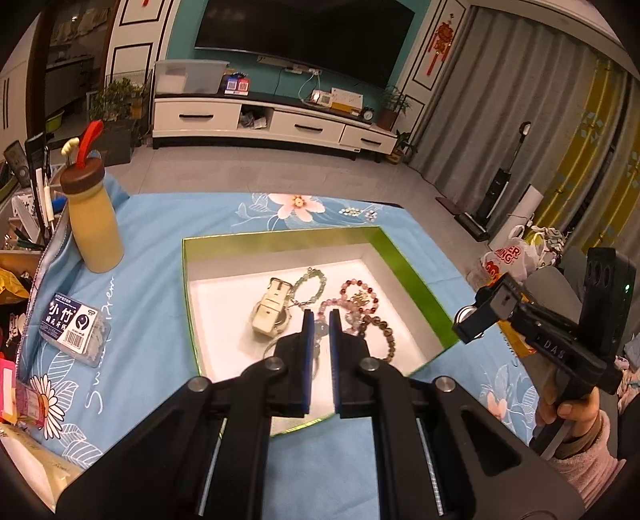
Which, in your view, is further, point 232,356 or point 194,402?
point 232,356

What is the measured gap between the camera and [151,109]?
1187 millimetres

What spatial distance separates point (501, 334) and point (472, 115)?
7.740ft

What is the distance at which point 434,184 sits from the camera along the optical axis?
2.373 m

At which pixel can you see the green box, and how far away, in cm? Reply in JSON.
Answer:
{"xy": [412, 276], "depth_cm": 31.4}

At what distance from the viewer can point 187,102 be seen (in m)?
1.166

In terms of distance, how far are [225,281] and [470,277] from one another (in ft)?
4.507

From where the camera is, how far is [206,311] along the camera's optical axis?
0.254 meters

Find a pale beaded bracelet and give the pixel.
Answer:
(320, 329)

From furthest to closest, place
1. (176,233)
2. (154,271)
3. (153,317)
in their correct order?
(176,233)
(154,271)
(153,317)

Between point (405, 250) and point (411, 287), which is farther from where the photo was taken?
point (405, 250)

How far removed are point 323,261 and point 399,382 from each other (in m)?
0.297

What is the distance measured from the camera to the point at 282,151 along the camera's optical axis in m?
1.775

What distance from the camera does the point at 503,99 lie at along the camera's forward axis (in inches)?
56.68

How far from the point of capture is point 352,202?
54.1 centimetres

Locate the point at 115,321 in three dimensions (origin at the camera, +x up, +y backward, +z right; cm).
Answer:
(-7.6, -19.7, -23.1)

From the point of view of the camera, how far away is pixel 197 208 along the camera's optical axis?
1.217ft

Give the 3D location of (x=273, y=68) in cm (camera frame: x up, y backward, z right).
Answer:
(142.7, -147.8, -35.9)

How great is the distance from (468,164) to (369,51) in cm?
140.0
